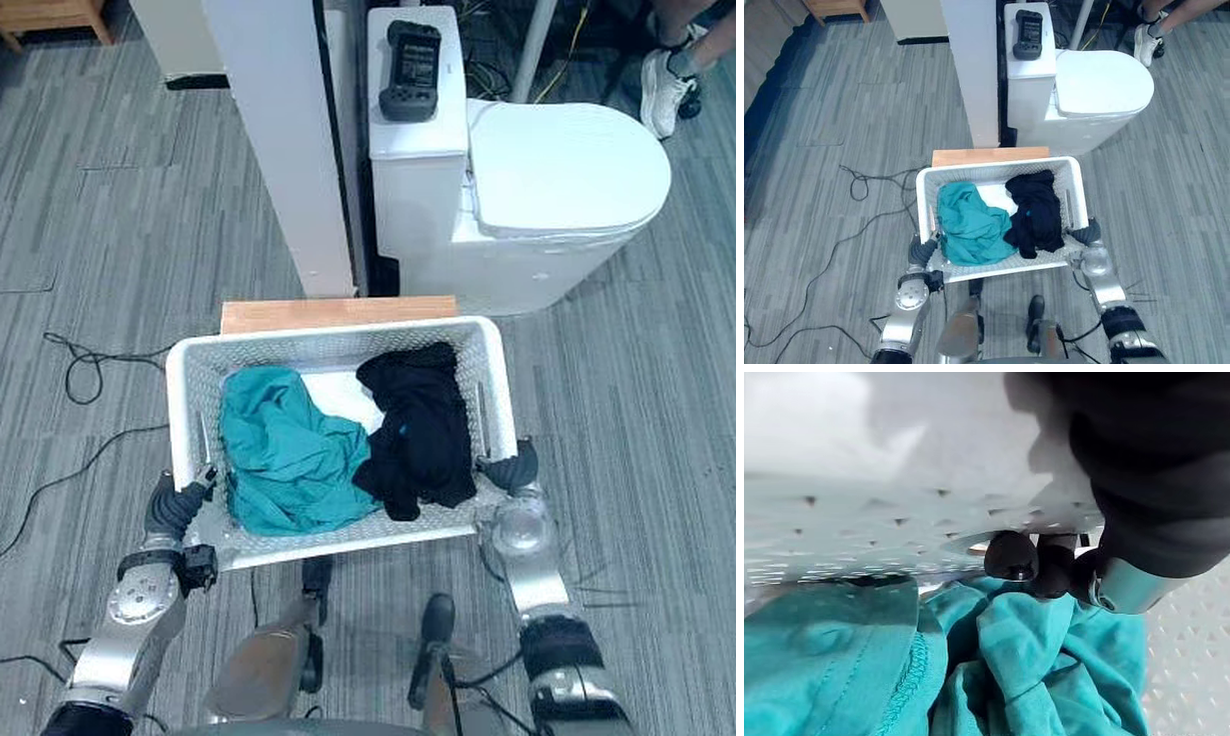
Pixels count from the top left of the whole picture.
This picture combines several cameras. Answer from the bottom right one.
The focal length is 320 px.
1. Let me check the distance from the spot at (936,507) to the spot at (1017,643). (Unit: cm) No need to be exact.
Straight line: 9 centimeters.
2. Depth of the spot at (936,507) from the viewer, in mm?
Somewhere near 80 millimeters.
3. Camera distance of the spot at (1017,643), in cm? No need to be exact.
14 centimeters or so.
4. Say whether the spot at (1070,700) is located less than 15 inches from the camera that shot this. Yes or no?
yes
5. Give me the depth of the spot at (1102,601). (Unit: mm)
95 millimeters from the camera.
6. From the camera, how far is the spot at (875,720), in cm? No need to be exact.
Around 11 centimeters.
